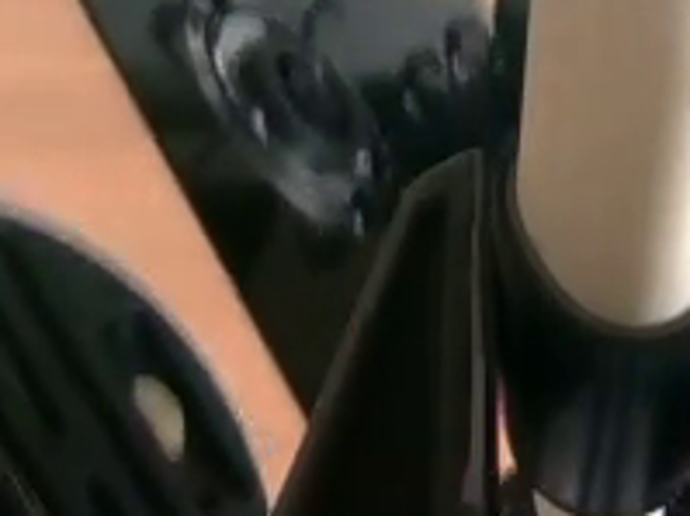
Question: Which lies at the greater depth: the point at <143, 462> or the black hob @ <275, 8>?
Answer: The black hob @ <275, 8>

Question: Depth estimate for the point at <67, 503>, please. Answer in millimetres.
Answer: About 250 millimetres

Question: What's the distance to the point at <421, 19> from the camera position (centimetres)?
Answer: About 113.7 centimetres

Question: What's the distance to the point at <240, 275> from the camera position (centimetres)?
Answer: About 72.1 centimetres

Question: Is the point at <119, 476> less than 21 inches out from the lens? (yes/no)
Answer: Yes

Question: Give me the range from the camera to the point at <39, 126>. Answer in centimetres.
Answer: About 64.4 centimetres

